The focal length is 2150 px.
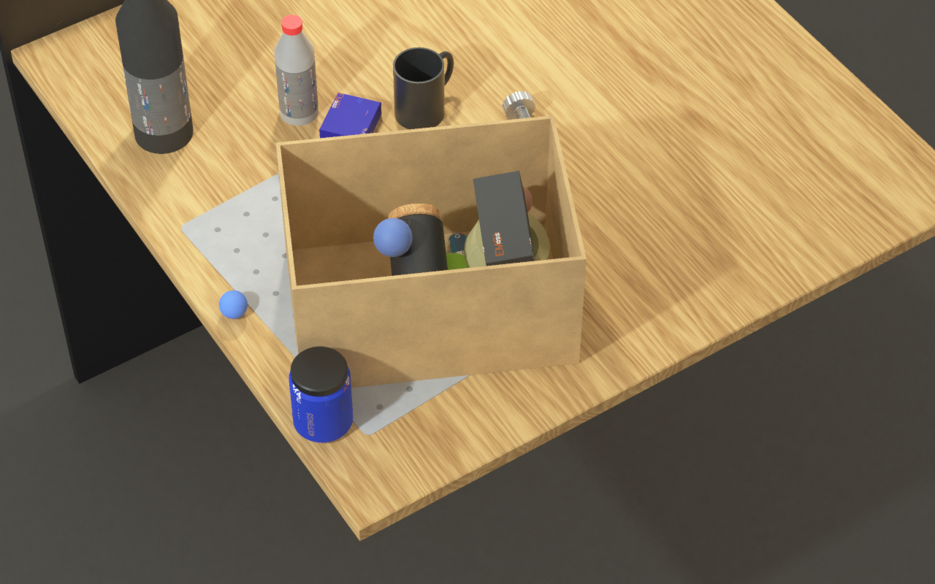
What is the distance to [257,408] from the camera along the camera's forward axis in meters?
3.948

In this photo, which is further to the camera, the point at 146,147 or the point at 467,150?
the point at 146,147

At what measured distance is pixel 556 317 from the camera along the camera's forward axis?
2.857 m

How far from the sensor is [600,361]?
2.946 metres

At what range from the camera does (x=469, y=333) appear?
2858 millimetres

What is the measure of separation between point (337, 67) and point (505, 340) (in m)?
0.644

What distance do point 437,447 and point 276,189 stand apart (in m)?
0.519

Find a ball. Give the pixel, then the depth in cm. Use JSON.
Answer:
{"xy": [233, 304], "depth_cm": 296.3}

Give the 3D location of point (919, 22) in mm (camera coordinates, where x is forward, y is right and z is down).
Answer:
(4606, 968, -577)

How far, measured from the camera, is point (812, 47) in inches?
131.54

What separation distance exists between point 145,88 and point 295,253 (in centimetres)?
32.3

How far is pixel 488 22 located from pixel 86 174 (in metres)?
0.749

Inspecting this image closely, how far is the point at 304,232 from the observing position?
304.2 centimetres

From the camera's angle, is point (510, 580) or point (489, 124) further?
point (510, 580)

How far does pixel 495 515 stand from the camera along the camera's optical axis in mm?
3801

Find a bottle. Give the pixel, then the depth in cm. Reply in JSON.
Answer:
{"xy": [296, 74], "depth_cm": 314.6}

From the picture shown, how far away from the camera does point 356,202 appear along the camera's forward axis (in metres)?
3.009

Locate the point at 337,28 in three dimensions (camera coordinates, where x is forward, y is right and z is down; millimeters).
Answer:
(3364, -203, -412)

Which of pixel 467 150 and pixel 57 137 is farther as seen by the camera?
pixel 57 137
